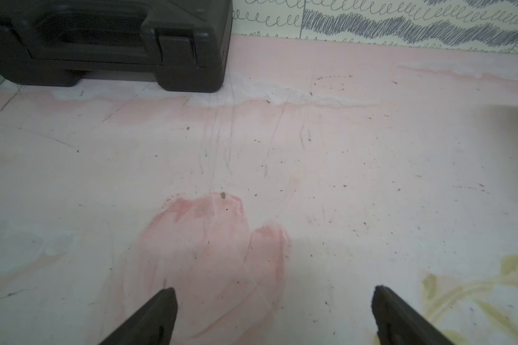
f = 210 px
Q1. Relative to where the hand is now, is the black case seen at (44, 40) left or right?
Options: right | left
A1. left

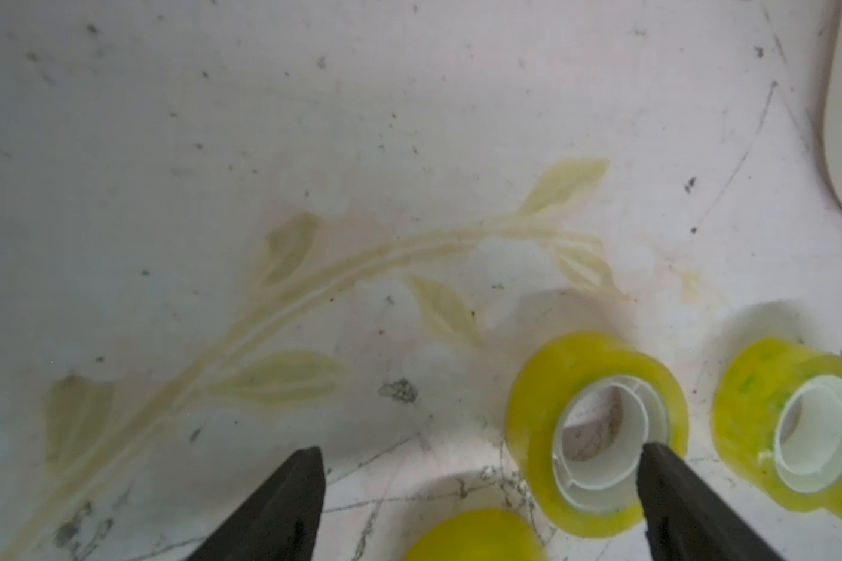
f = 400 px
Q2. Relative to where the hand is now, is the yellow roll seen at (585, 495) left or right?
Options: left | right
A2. right

